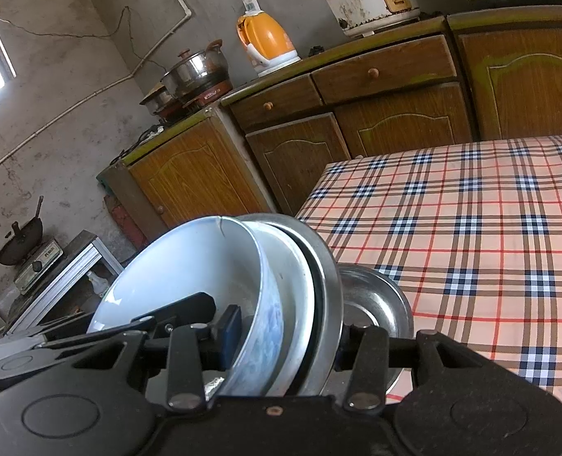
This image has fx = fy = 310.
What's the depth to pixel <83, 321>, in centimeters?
The camera is 17.4cm from pixel <83, 321>.
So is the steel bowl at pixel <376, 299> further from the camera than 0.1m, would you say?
yes
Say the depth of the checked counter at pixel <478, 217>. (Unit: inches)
14.1in or so.
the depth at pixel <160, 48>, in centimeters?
The depth is 153.1cm.
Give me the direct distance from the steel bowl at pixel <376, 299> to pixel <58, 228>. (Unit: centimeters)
It's about 192.3cm.
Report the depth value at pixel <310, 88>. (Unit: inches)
I'd say 30.0in.
